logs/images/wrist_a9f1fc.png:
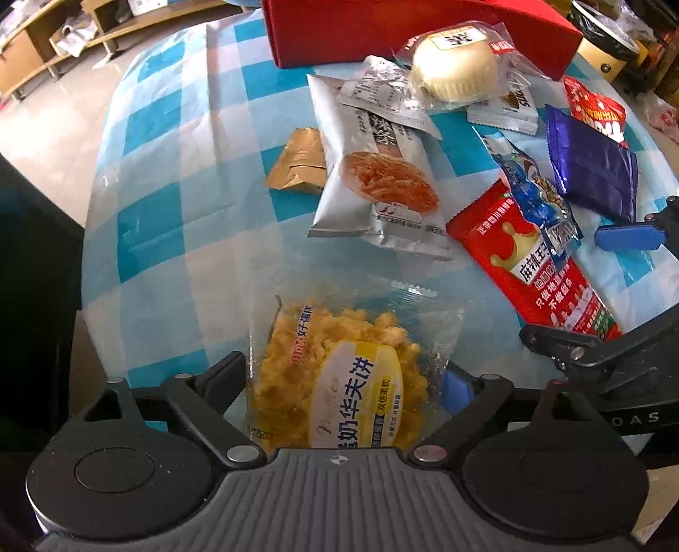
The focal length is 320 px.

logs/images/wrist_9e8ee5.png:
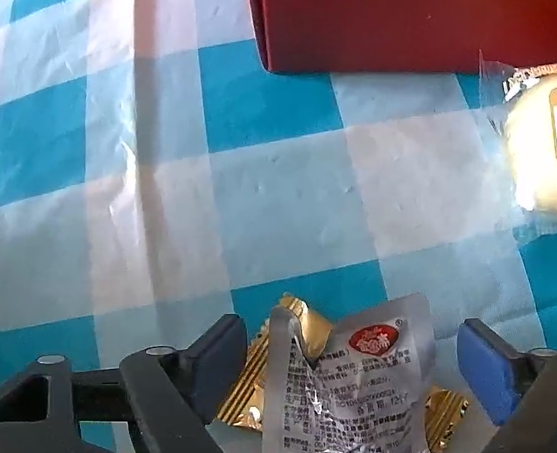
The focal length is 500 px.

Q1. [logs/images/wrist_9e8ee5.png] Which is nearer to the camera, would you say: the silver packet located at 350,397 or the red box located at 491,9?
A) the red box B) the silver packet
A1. B)

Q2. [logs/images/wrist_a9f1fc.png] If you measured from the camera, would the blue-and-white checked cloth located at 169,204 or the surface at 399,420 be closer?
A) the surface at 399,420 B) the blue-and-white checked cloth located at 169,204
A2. A)

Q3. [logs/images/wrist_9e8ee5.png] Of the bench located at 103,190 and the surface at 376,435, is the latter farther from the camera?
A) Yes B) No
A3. B)

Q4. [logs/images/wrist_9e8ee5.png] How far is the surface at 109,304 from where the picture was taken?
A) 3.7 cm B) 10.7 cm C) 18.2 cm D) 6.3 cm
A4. C)

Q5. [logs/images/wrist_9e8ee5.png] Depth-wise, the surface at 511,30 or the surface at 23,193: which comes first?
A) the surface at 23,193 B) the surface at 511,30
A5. B)

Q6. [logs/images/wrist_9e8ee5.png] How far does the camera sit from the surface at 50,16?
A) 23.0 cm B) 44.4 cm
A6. A)

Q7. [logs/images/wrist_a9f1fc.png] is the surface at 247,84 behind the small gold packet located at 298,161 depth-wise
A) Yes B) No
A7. A)

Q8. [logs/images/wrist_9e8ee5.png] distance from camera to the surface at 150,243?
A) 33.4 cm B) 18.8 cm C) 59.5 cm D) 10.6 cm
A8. B)

